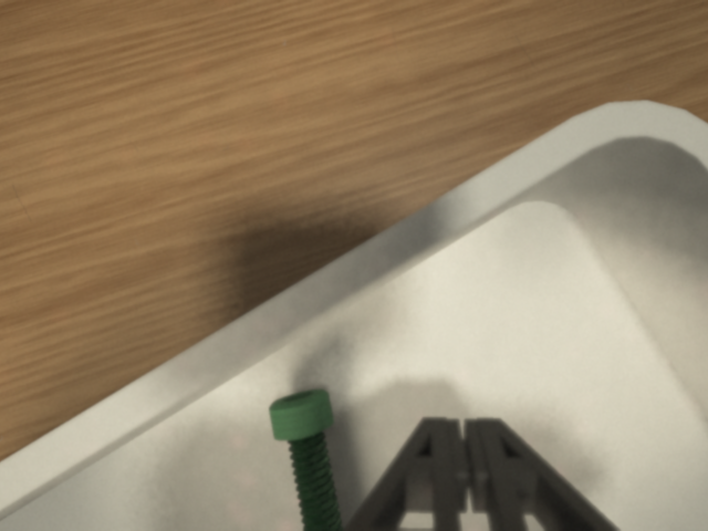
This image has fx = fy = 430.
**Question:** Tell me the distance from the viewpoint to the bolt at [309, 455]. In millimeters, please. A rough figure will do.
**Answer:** about 109 mm

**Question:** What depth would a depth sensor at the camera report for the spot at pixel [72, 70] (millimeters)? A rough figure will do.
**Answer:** about 138 mm

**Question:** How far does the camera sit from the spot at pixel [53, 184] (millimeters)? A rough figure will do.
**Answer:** about 135 mm

